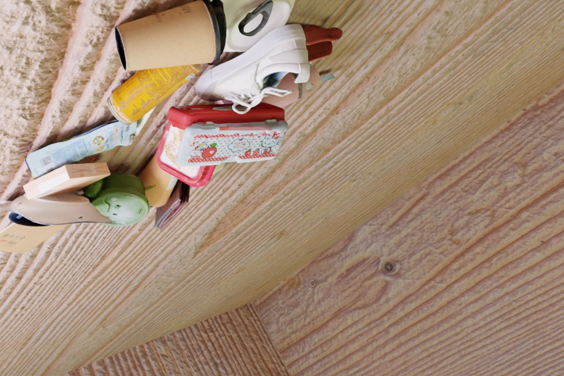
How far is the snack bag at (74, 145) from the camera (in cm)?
97.4
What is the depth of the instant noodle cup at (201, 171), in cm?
109.3
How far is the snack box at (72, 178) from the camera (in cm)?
100.6
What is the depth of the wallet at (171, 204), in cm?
126.7
